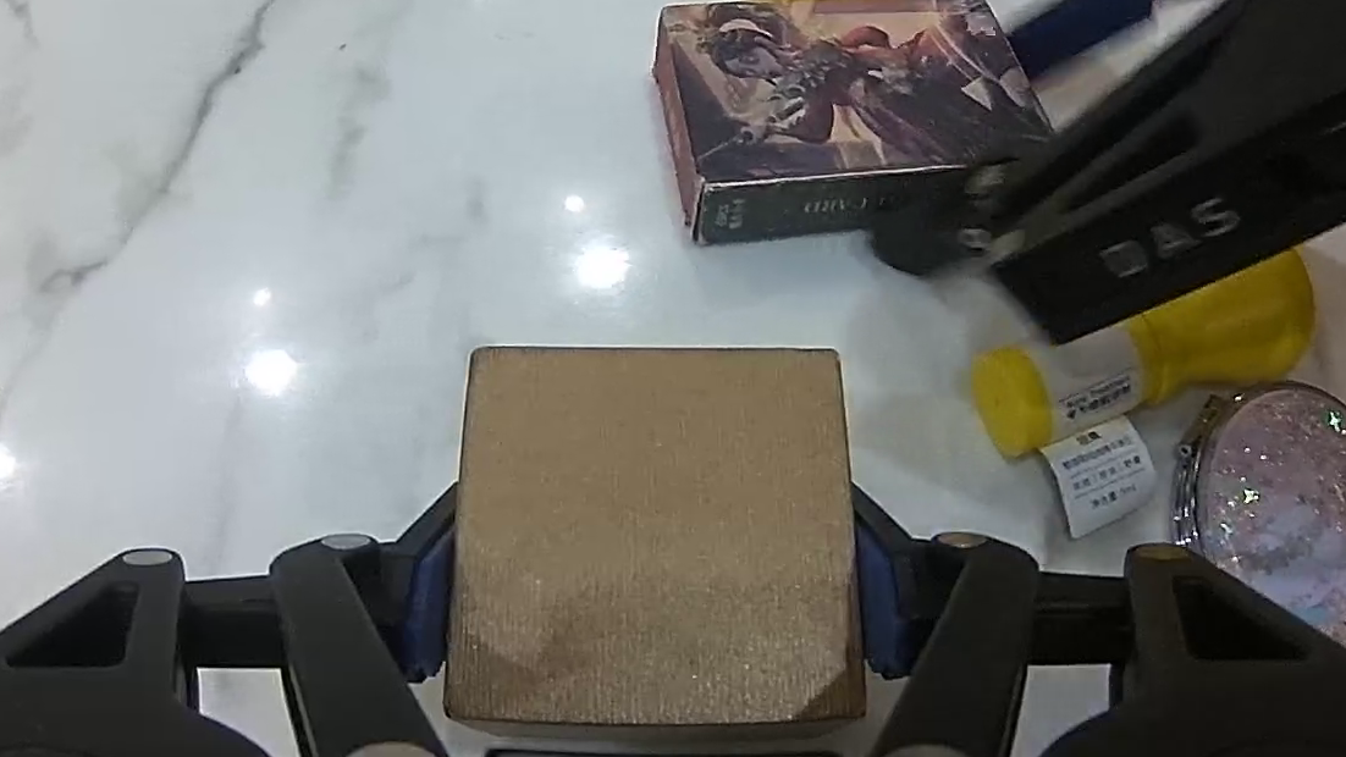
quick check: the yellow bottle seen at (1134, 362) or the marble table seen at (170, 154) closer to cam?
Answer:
Pretty sure it's the yellow bottle.
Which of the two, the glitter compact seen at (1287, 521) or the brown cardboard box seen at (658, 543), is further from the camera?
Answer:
The glitter compact is further.
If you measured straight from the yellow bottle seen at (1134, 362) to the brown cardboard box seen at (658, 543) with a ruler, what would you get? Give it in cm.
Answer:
roughly 11.0 cm
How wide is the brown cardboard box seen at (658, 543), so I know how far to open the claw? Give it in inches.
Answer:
Best guess: 2.2 in.
